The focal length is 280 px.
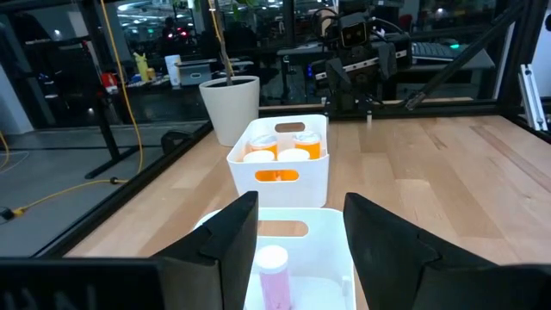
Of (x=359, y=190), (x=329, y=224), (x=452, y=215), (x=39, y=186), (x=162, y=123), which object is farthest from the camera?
(x=162, y=123)

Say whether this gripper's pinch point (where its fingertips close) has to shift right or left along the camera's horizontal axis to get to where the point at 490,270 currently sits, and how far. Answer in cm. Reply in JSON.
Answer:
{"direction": "right", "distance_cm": 2.0}

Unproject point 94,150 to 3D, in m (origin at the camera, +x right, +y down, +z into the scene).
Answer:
(-2.168, -0.089, 3.262)

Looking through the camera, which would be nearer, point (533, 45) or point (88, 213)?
point (88, 213)

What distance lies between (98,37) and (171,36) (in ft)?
2.141

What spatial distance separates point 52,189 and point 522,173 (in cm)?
310.6

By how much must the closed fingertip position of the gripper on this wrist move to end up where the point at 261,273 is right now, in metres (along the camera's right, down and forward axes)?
(-0.024, 0.075, 0.117)

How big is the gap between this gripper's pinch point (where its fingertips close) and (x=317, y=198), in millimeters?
282

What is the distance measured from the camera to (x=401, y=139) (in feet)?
1.882

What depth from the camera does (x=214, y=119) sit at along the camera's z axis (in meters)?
0.616

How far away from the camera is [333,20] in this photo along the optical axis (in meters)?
0.515

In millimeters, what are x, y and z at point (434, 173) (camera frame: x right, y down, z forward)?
(248, 25, 440)

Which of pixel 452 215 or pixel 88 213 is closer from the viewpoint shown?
pixel 452 215

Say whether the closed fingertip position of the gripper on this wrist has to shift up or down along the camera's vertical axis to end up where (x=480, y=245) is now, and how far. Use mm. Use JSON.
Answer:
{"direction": "down", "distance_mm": 75}

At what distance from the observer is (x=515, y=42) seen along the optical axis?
0.577 m

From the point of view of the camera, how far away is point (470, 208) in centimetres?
35.2

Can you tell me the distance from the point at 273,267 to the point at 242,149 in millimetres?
242

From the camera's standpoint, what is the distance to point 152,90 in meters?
2.129

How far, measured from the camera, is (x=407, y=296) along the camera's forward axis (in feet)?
0.203

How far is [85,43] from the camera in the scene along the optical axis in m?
1.933

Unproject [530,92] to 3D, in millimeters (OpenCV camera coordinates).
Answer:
(508, -131, 554)

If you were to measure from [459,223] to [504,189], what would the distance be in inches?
4.54

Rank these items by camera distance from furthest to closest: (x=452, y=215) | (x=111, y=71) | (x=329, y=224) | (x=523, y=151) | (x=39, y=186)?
1. (x=39, y=186)
2. (x=111, y=71)
3. (x=523, y=151)
4. (x=452, y=215)
5. (x=329, y=224)

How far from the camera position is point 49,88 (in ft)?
7.411

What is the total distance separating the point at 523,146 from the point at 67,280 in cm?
64.8

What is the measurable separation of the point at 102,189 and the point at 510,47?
272.4cm

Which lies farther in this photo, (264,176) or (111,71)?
(111,71)
